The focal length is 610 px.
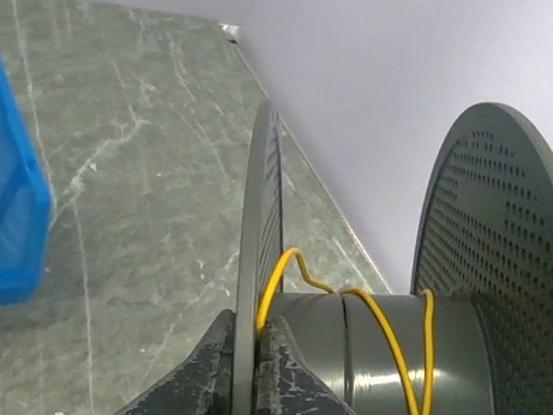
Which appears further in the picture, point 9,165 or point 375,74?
point 375,74

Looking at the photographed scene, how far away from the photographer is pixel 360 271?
80.5 cm

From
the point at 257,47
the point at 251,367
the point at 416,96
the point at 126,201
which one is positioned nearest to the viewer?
the point at 251,367

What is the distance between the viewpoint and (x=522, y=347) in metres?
0.139

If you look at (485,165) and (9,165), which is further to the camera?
(9,165)

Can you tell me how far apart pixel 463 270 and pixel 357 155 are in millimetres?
724

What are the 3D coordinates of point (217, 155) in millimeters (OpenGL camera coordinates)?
(-73, 63, -769)

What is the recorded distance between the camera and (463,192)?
0.182m

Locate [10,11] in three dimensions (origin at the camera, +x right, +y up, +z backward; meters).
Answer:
(-0.295, 0.216, -0.694)

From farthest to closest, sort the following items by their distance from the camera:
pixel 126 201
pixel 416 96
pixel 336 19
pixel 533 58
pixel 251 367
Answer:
1. pixel 336 19
2. pixel 416 96
3. pixel 533 58
4. pixel 126 201
5. pixel 251 367

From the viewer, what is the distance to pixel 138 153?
0.684m

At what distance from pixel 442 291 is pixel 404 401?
5.0cm

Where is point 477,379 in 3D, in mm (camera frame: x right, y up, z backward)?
(53, -45, -156)

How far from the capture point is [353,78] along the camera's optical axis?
0.885 metres

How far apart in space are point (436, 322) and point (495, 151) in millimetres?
49

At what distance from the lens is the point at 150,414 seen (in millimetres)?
84

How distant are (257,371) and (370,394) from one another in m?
0.061

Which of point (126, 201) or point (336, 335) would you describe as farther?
point (126, 201)

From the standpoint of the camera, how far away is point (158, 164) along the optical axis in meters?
0.693

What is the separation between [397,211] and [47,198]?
0.546 metres

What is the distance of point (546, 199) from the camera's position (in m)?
0.134

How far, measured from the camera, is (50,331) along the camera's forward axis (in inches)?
19.48

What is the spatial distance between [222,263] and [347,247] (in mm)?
224
